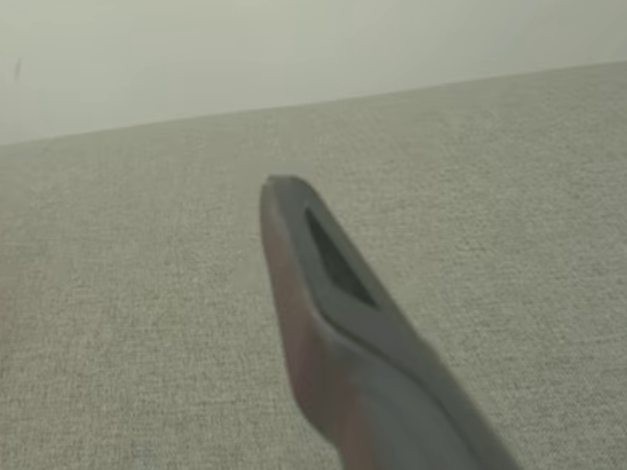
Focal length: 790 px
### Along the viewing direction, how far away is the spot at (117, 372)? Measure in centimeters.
27.1 centimeters

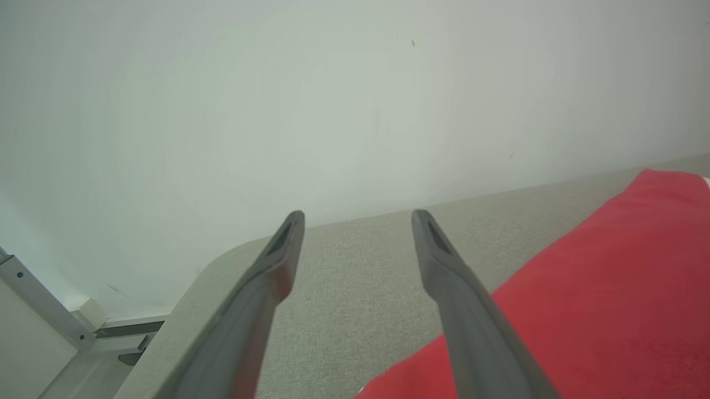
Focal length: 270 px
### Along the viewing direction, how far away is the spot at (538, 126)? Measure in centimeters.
53.5 centimeters

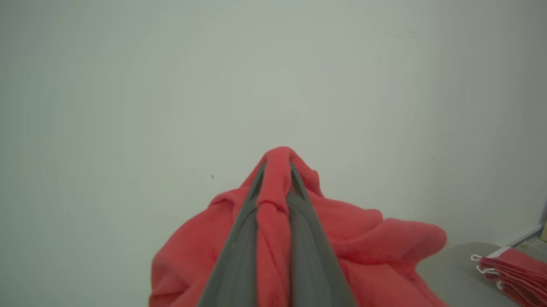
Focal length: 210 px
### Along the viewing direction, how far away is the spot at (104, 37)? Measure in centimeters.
31.7 centimeters

